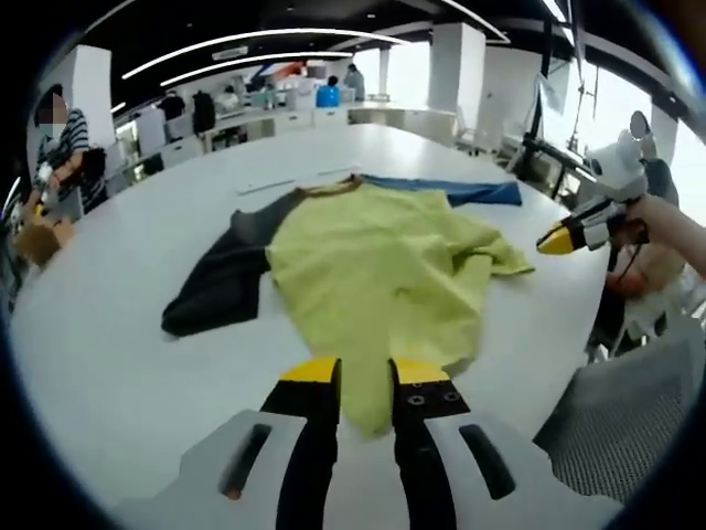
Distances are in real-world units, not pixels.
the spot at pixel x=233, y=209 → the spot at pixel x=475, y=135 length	135.5 inches
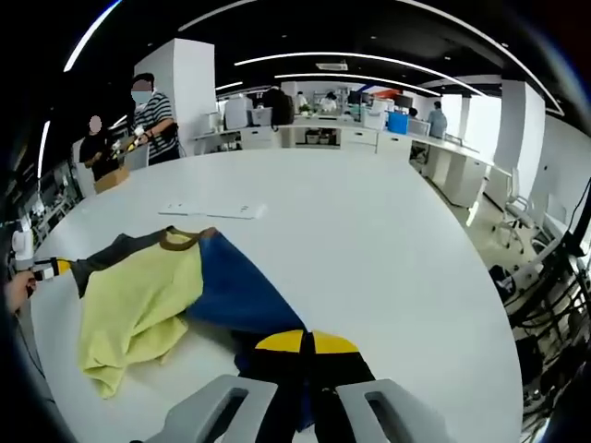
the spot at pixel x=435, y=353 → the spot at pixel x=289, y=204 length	14.6 inches
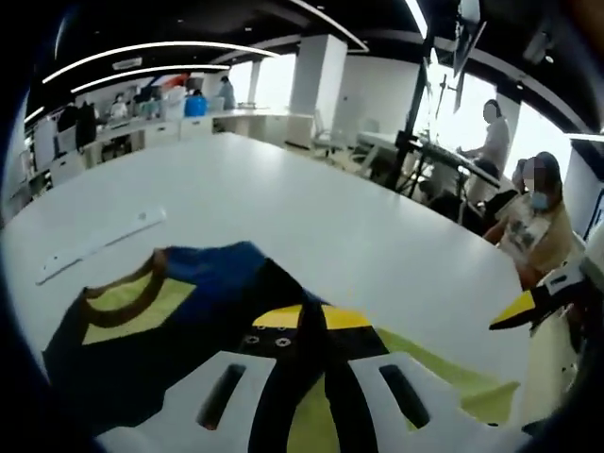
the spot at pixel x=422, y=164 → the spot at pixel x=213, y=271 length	64.7 inches
